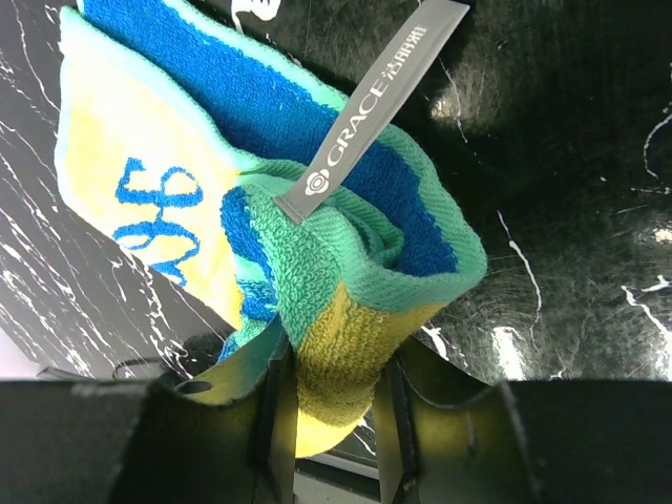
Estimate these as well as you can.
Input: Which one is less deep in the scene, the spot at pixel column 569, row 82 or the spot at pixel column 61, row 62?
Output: spot at pixel column 569, row 82
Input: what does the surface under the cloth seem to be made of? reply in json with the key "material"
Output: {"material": "marble or a marble-look material"}
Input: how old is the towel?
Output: the photo can't show how old the towel is.
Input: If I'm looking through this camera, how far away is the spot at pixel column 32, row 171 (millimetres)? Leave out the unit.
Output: 268
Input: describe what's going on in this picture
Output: a dark gripper at the bottom of the view is holding a bunched-up towel in yellow, blue and green, with a grey tag sticking out of it. the towel lies on a shiny black surface with white veins, and light reflects off it in a few spots.
